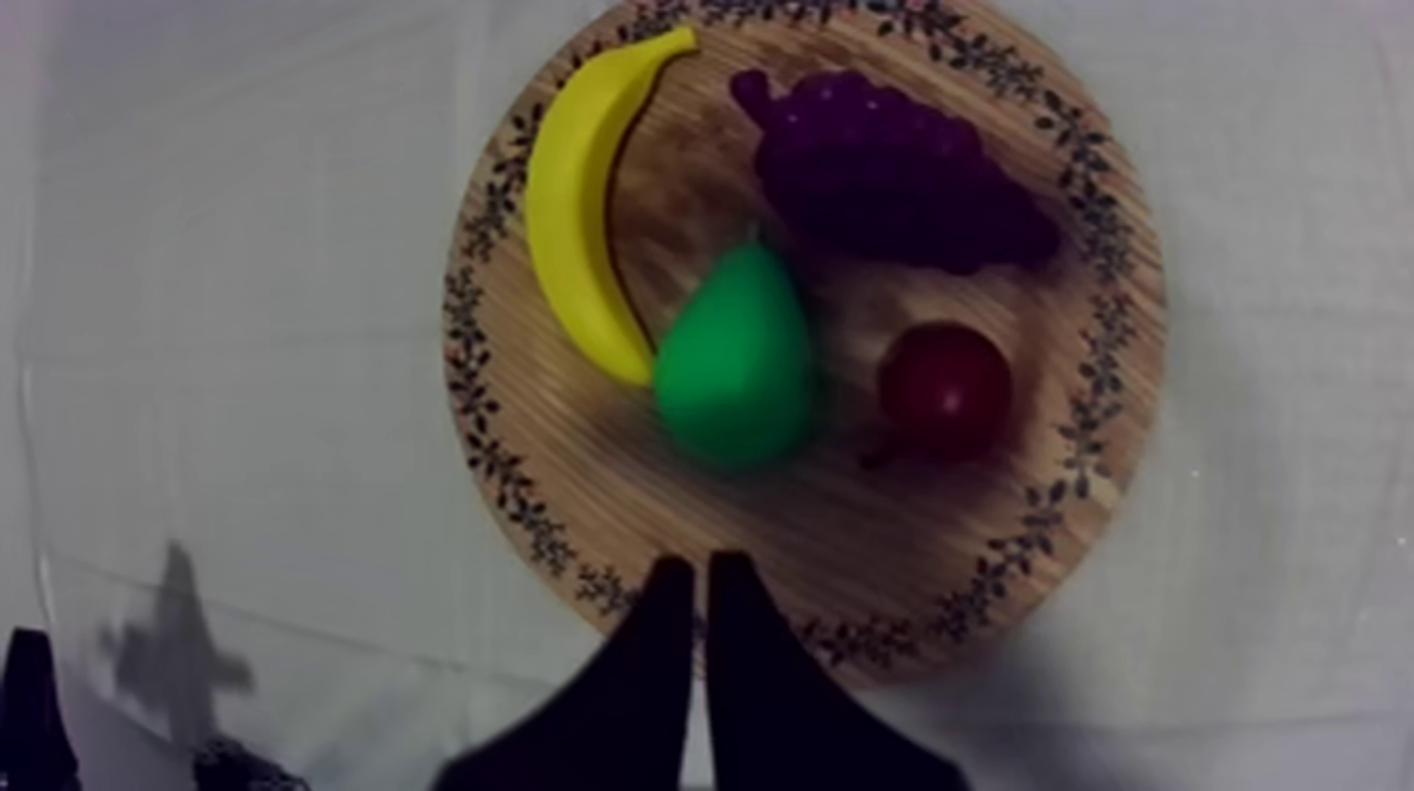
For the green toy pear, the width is 6 cm.
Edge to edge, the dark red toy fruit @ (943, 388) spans 5 cm.
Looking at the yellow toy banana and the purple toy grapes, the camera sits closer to the purple toy grapes.
